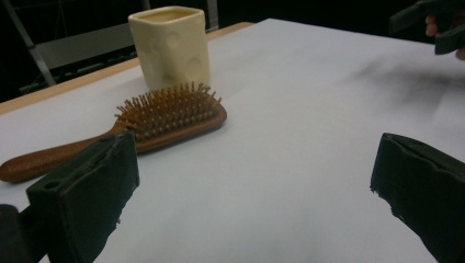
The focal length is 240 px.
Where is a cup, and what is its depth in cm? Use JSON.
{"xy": [167, 27], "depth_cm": 28.5}
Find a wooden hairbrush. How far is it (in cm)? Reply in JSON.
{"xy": [177, 112], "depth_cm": 27.4}
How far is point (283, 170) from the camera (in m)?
0.238
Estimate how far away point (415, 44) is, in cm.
49.5
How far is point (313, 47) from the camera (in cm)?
50.3
